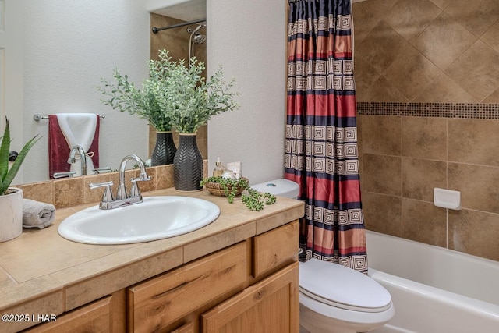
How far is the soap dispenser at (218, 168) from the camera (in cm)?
166.9
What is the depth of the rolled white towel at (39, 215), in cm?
108.6
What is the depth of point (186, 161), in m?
1.613
